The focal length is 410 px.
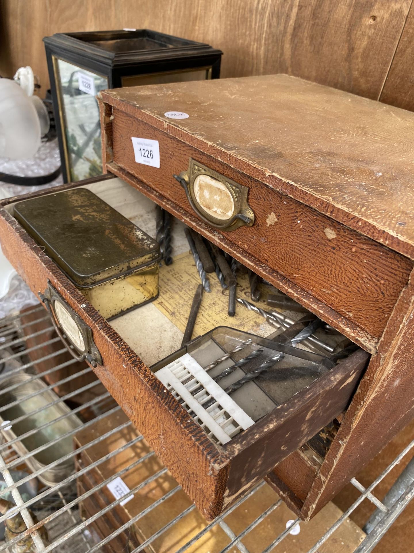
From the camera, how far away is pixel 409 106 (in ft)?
2.47

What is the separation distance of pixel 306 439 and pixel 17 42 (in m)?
2.14

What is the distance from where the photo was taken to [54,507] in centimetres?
110

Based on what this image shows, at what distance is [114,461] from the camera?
900mm

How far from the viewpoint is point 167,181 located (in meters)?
0.65

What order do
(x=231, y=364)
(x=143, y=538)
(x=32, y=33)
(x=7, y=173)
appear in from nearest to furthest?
(x=231, y=364) < (x=143, y=538) < (x=7, y=173) < (x=32, y=33)

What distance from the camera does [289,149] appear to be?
49 cm

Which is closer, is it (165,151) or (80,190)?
(165,151)

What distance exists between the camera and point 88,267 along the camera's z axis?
24.0 inches

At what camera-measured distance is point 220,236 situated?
0.57 meters

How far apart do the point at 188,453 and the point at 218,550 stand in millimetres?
476

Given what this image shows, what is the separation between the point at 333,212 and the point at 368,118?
1.07 ft

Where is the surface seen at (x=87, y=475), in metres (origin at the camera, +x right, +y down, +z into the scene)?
(-0.27, 0.45, 0.94)

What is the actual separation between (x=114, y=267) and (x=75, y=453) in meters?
0.33

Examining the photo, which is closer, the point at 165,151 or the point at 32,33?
the point at 165,151

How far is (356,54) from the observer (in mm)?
794

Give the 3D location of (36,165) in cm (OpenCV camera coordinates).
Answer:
(-60, -39, 143)

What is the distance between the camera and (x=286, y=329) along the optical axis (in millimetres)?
608

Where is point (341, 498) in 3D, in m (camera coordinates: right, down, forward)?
(0.32, 0.53, 0.98)

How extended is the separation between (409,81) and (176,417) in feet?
2.34

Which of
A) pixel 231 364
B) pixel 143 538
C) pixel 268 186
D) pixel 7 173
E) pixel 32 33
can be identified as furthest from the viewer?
pixel 32 33

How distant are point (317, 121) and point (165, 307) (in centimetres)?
38

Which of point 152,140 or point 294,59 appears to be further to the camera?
point 294,59
